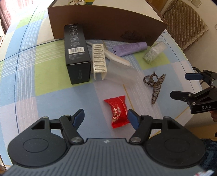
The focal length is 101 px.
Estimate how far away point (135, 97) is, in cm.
24.3
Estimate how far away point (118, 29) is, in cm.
25.1
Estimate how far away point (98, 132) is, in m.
0.203
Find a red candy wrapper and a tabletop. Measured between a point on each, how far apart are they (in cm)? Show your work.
Red candy wrapper: at (118, 111), depth ≈ 19.6 cm
Tabletop: at (27, 67), depth ≈ 21.0 cm
Gap across the image ≈ 26.1 cm
Depth gap = 21.0 - 19.6 = 1.4 cm
Total distance = sqrt(gap across the image^2 + depth gap^2) = sqrt(26.1^2 + 1.4^2) = 26.1 cm
